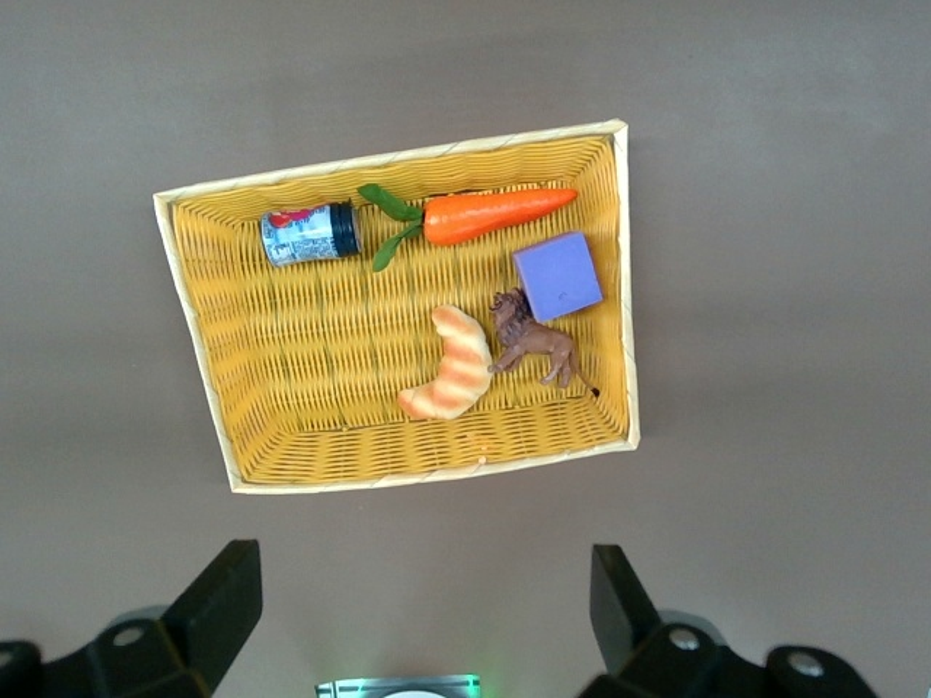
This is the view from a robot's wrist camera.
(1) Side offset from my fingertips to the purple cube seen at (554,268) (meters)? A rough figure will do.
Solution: Probably 0.09 meters to the right.
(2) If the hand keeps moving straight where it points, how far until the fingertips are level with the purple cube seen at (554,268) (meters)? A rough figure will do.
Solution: About 0.33 meters.
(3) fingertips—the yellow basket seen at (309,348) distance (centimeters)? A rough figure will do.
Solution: The gap is 42 centimeters.
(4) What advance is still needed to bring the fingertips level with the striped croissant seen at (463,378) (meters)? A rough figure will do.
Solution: About 0.36 meters, forward only.
